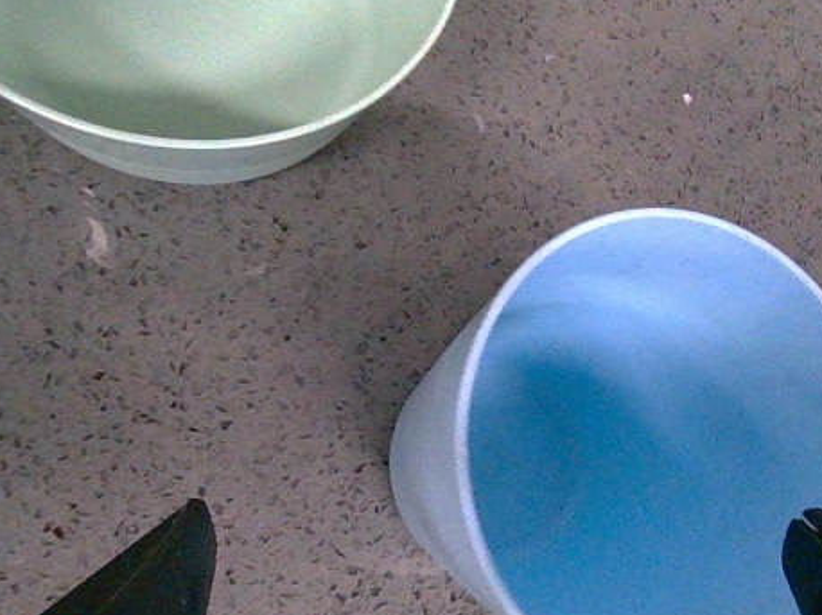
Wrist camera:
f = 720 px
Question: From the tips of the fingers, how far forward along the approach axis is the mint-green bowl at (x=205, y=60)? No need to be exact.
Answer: 12 cm

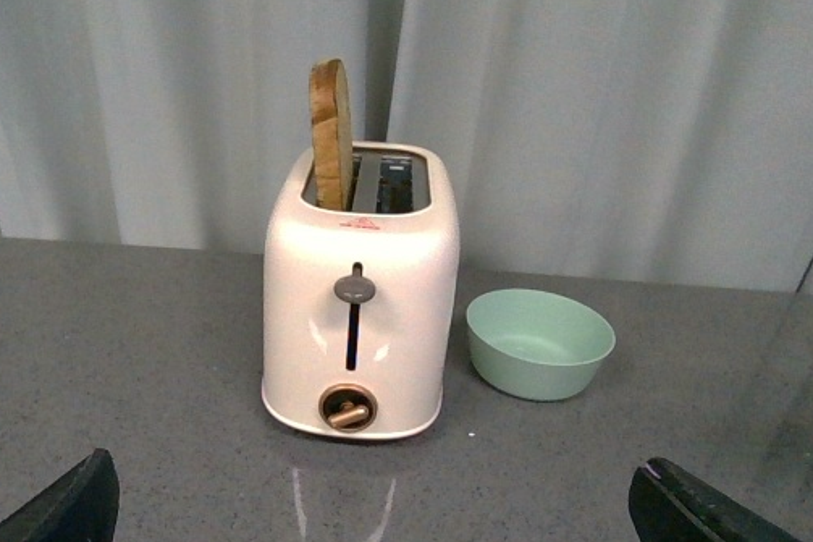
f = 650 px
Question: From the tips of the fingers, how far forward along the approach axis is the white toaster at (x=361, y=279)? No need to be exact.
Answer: 26 cm

